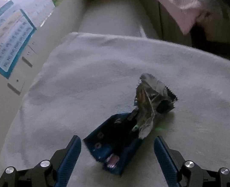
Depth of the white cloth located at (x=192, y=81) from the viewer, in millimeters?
173 mm or so.
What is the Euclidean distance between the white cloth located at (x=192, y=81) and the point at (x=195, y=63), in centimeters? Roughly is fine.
It comes to 4 cm.
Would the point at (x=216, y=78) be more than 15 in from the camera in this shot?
no
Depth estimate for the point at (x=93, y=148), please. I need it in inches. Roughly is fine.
That's 6 in.
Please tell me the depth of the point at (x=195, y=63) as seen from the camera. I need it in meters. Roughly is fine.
0.19 m or so.
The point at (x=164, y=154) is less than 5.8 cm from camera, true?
no
